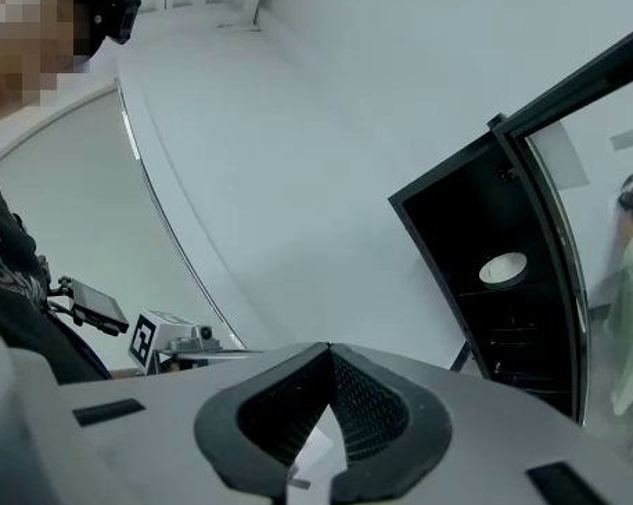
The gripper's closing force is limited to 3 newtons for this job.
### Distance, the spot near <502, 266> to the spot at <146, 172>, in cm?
128.9 centimeters.

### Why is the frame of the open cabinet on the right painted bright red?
The frame of that cabinet is actually black, not red.

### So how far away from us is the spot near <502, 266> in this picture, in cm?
49.0 centimeters.

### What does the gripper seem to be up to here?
Possibly reaching toward an open cabinet

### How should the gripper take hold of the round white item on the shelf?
Approach it slowly and grip its rim gently so it doesn't tip or slide off.

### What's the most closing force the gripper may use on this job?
The closing force is limited to 3 newtons.

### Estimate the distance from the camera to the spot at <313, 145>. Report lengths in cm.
96.8 centimeters.

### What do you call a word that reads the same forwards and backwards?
It's called a palindrome.

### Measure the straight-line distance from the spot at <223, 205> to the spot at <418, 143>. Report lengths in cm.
91.7 centimeters.

